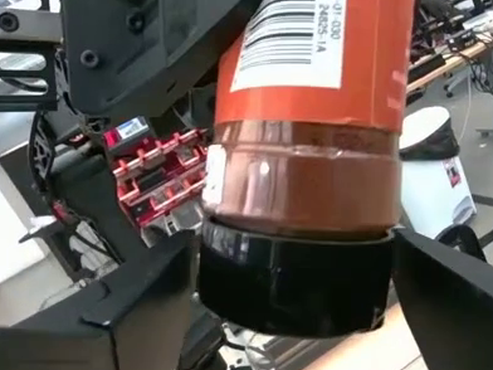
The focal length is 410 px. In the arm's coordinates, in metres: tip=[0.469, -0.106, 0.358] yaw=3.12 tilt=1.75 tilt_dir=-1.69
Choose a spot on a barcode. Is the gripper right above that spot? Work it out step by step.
Barcode: pixel (316, 22)
Spot straight below the gripper: (291, 243)
Offset right in the image ~ 0.028 m
Offset up in the image ~ -0.012 m (measured parallel to the ground, though from here the point appears above the landing spot)
Image right, in the arm's axes = (cos(yaw), sin(yaw)) = (cos(3.12), sin(3.12)) = (-1.000, 0.022)
Image up, in the arm's axes = (-sin(yaw), cos(yaw)) = (-0.022, -1.000)
Move = offset right * image right + offset up * image up = 0.028 * (-1.000, 0.022) + (-0.012) * (-0.022, -1.000) = (-0.028, 0.013) m
Target = tip + move = (0.469, -0.106) + (-0.028, 0.013) = (0.441, -0.093) m
Distance to move = sqrt((-0.028)**2 + 0.013**2) = 0.031 m
Lined up (within 0.02 m)? 0.031 >= 0.02, so no
